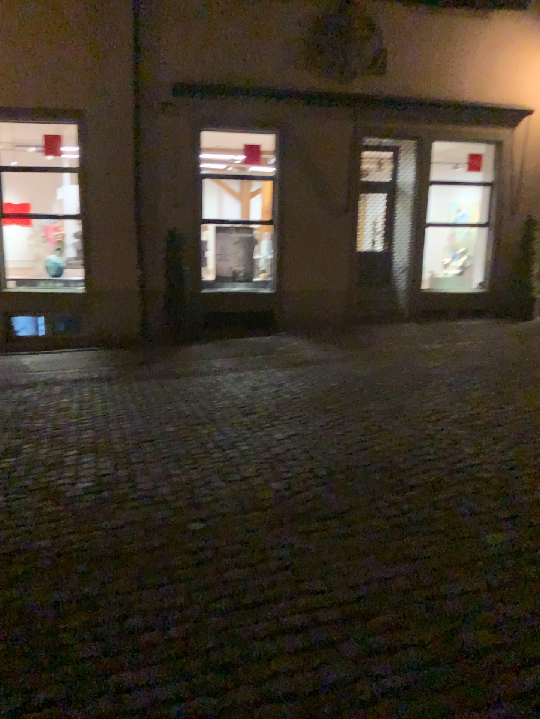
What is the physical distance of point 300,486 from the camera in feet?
13.5

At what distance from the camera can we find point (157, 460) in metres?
4.72

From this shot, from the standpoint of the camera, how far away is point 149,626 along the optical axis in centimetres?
258

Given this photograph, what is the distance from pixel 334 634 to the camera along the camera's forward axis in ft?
8.09

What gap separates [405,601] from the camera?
2.69m

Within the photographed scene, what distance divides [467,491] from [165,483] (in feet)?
6.76

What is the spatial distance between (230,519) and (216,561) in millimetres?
511

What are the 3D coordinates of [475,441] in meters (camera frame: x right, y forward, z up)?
(1.71, 4.94, -0.74)

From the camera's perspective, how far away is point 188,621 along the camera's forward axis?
8.54 feet

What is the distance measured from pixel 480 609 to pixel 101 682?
1.60 meters

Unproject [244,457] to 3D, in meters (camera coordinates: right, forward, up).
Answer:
(-0.19, 4.73, -0.84)

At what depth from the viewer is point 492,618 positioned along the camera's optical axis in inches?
99.8

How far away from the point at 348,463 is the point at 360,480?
361 millimetres

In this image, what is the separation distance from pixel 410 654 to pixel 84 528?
6.88ft

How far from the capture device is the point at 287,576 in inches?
115

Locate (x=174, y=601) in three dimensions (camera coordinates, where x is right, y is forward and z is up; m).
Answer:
(-0.44, 2.77, -1.16)

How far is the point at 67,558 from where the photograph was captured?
324 cm
